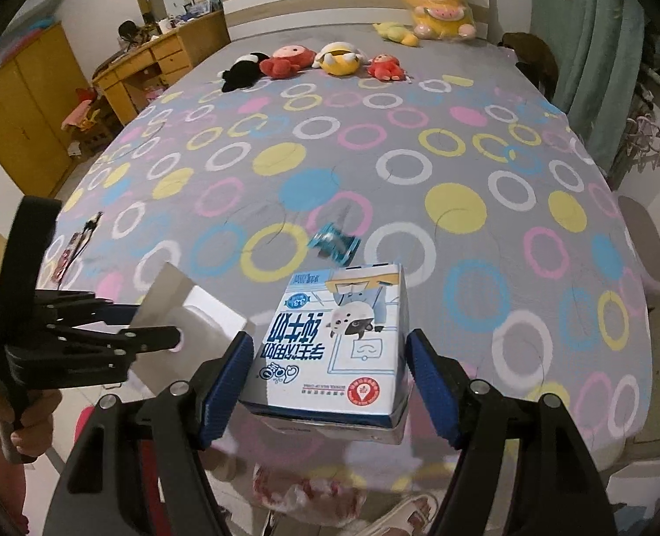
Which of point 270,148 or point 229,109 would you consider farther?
point 229,109

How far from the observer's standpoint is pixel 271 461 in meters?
0.25

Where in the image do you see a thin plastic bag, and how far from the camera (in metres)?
(305, 490), 0.237 metres

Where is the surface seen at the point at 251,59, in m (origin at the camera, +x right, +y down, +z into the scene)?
(-0.297, -0.781, 0.756)

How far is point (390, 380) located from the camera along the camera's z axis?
92 mm

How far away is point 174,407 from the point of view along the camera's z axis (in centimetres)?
6.5

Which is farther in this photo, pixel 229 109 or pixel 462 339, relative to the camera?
pixel 229 109

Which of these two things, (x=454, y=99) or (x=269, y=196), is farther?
(x=454, y=99)

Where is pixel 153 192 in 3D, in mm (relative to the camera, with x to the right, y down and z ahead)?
(-416, -178, 520)

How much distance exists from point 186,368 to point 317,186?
360 mm

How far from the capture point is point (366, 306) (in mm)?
119

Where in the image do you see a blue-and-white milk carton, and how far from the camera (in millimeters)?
(345,337), 111 millimeters

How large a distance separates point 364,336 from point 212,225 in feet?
1.33

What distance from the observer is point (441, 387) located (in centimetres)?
8.1

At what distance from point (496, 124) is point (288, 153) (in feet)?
1.70

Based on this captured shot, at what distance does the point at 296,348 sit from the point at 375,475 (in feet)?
0.82

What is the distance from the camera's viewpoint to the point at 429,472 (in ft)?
0.74

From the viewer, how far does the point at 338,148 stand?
1.633 ft

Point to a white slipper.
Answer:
(402, 520)

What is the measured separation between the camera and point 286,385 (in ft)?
0.33
